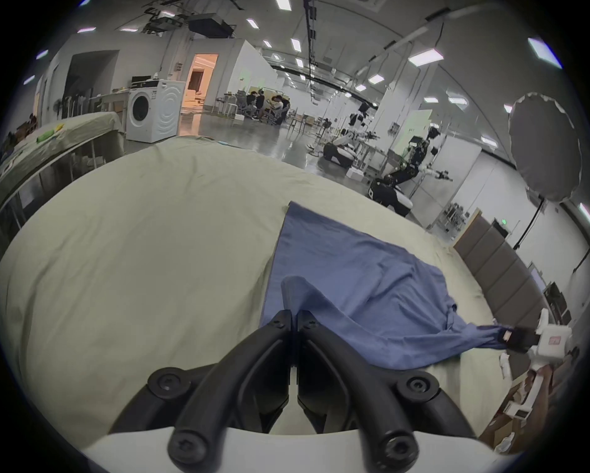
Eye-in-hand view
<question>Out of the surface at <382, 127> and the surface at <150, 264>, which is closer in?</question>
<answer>The surface at <150, 264></answer>
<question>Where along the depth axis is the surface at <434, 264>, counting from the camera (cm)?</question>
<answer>60.6 cm</answer>
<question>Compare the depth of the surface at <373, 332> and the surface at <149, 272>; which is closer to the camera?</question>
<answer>The surface at <149, 272></answer>
